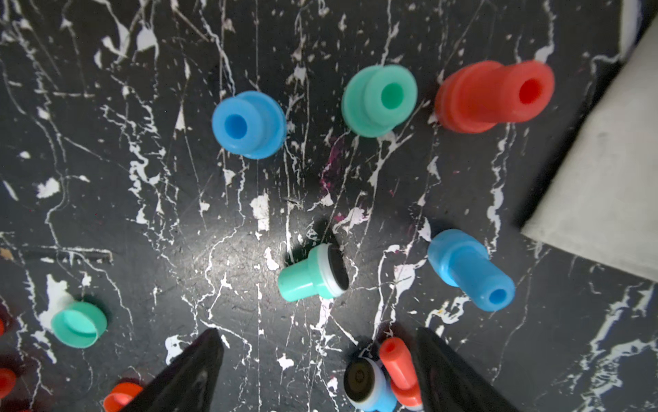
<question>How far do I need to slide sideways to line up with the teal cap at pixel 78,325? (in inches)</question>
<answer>left: 6.0 inches</answer>
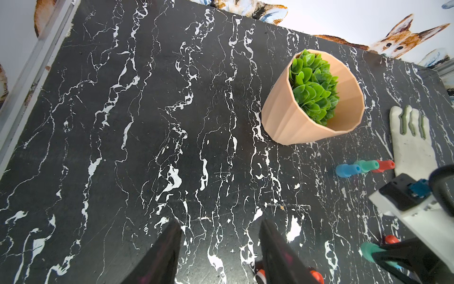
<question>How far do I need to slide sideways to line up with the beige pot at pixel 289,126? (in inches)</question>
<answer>right: 4.2 inches</answer>
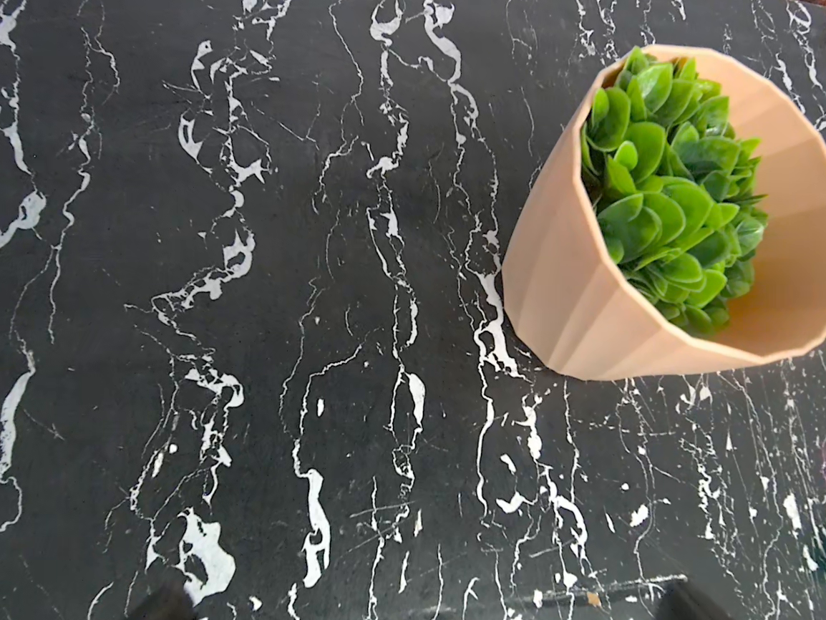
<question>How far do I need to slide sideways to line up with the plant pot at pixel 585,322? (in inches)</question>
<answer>right: 2.7 inches</answer>
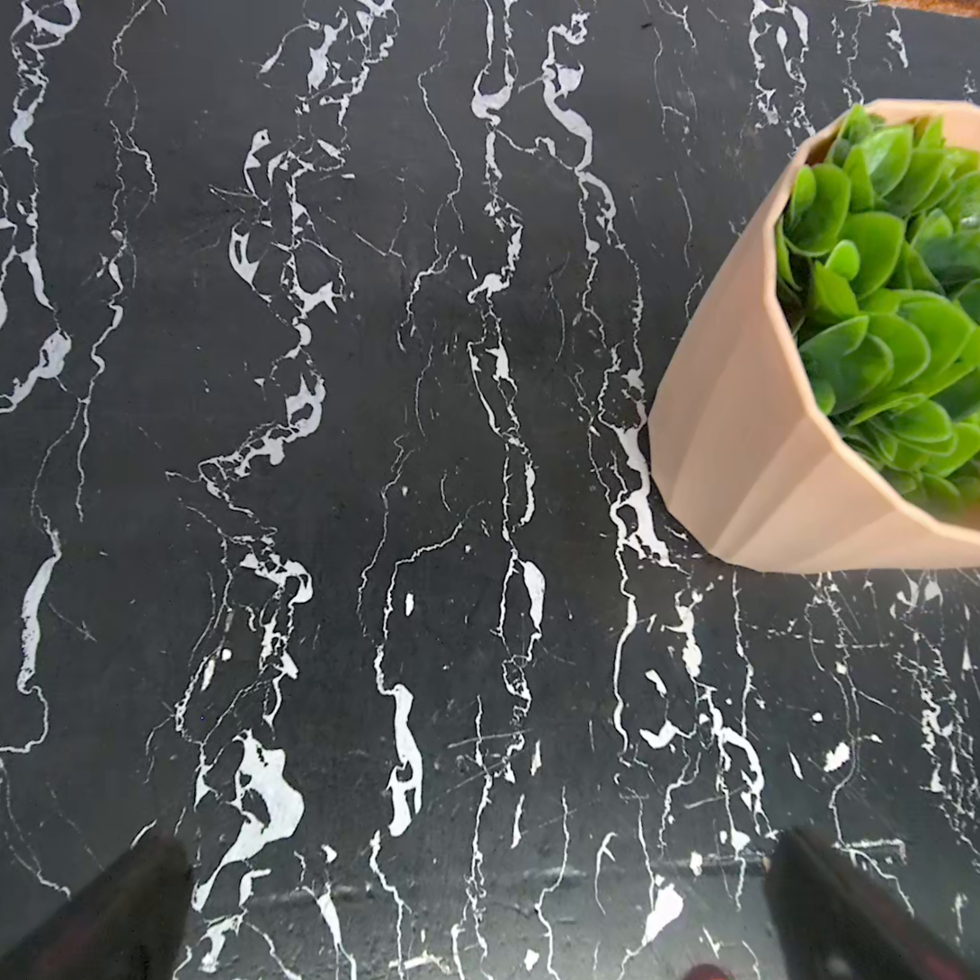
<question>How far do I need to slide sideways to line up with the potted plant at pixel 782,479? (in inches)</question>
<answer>right: 3.4 inches</answer>
